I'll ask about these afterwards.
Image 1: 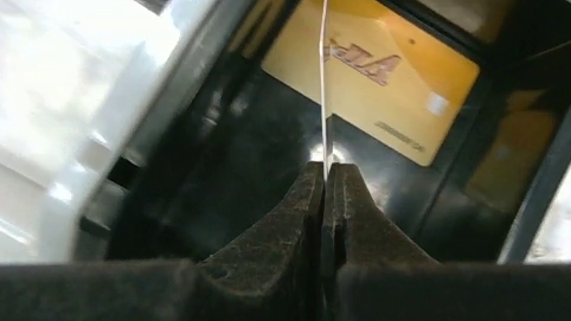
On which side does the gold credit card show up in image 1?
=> right
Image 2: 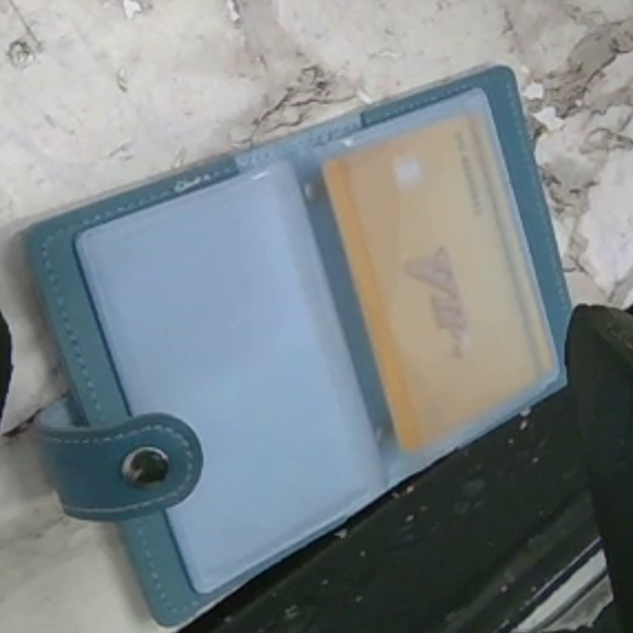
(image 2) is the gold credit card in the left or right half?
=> right
